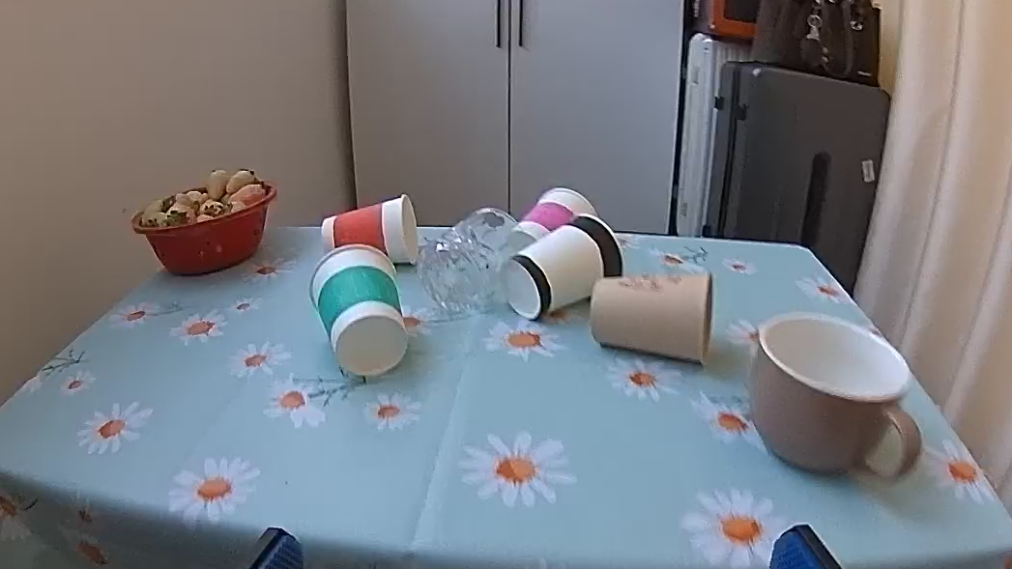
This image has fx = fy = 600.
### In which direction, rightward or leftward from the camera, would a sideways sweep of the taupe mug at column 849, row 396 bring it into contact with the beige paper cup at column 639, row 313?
leftward

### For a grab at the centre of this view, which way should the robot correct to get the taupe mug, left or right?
right

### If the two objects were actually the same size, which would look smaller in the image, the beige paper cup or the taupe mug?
the beige paper cup

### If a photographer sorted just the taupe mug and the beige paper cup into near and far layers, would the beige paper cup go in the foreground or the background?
the background

